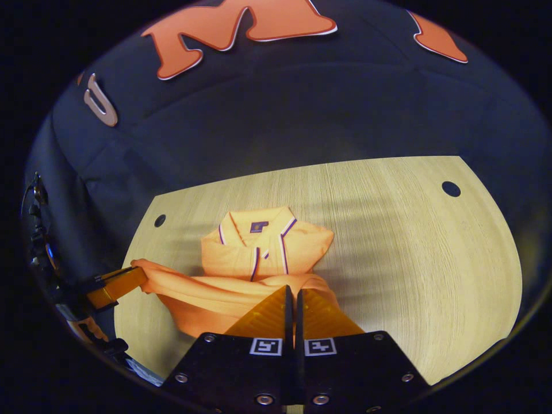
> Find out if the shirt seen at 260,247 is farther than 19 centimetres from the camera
Yes
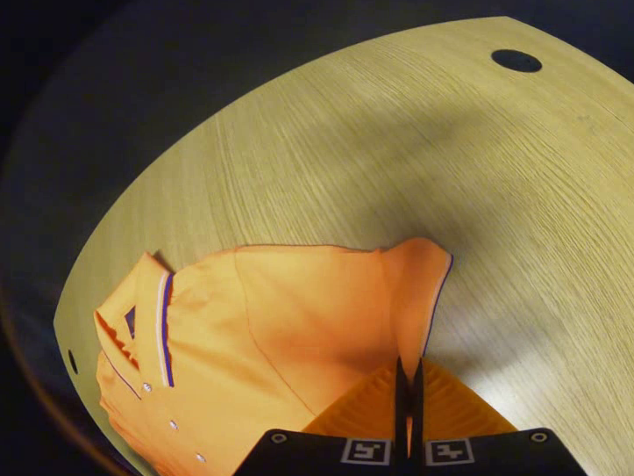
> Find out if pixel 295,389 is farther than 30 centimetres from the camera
No
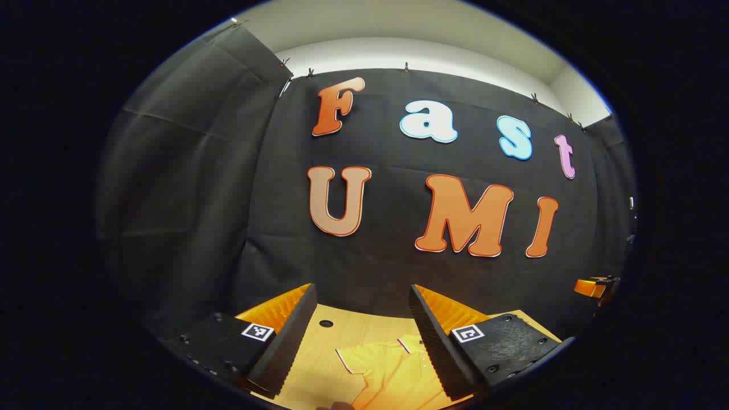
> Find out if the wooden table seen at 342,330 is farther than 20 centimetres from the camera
Yes
